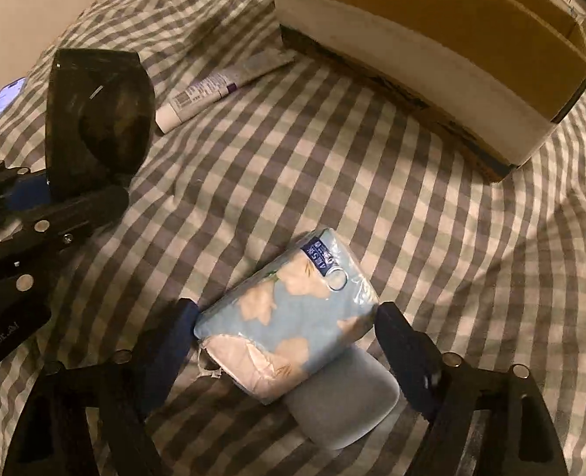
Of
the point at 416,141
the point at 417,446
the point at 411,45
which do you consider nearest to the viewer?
the point at 417,446

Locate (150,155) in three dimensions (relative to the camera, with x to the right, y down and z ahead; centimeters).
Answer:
(-10.3, -6.0, 17.0)

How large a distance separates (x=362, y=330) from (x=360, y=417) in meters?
0.04

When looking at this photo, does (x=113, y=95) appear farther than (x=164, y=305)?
No

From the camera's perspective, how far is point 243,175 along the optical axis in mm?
147

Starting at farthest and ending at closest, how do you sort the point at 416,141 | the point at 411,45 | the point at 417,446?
the point at 416,141
the point at 411,45
the point at 417,446

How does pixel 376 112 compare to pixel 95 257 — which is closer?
pixel 95 257

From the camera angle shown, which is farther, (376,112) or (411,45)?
(376,112)

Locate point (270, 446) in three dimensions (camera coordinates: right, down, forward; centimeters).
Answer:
(-1.0, 10.3, 10.4)

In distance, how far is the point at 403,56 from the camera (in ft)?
0.41

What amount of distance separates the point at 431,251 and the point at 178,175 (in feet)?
0.52

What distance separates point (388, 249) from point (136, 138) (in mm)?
139

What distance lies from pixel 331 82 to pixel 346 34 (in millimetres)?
40

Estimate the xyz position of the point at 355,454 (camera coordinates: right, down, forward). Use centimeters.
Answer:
(3.0, 10.1, 9.4)

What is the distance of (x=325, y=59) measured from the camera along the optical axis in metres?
0.18

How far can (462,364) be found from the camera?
68mm

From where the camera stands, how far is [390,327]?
95 millimetres

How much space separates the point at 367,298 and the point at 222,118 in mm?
145

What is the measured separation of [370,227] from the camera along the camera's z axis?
140 mm

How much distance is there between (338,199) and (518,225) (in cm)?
12.9

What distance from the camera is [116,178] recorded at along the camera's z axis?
0.11 m

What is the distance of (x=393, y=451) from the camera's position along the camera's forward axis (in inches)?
3.41

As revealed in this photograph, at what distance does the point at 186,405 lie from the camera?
4.70 inches
